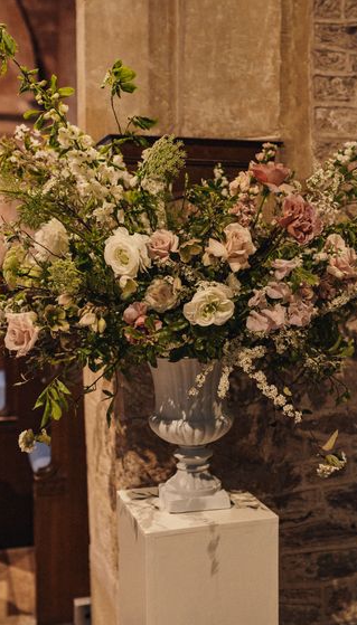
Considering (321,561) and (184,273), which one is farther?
(321,561)

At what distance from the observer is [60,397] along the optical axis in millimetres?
1827

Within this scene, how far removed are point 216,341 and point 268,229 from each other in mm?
320

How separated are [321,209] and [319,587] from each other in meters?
1.49

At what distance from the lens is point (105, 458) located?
2575mm

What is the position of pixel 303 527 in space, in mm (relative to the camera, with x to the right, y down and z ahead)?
(437, 750, 2719)

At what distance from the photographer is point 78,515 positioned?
10.0ft

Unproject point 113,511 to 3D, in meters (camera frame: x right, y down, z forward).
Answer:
(-0.21, 0.66, 2.56)

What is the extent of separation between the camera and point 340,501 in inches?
109

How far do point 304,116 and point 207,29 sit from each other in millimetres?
435

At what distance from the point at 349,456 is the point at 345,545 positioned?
32cm

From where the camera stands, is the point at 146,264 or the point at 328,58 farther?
the point at 328,58

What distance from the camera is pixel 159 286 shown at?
1732 mm

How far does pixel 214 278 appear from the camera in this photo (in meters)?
1.82

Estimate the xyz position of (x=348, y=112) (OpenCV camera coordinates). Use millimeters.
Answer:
(581, -684, 2641)

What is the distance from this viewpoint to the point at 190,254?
1.75m

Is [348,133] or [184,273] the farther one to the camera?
[348,133]

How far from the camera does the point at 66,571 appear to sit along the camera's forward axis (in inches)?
119

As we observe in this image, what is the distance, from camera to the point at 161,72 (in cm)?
256

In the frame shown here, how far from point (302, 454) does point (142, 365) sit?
683 mm

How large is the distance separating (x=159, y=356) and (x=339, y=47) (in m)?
1.40
